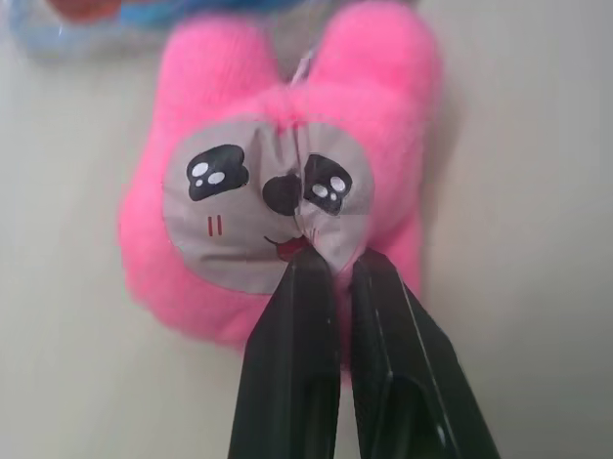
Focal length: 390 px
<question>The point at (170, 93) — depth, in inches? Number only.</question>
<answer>4.2</answer>
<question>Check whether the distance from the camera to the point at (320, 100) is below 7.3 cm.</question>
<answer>No</answer>
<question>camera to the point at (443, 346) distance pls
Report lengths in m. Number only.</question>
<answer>0.064</answer>
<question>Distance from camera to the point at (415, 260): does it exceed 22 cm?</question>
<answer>No</answer>
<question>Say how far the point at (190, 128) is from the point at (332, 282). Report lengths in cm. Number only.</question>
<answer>5.6</answer>
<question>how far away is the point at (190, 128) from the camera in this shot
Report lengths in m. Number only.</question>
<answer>0.099</answer>
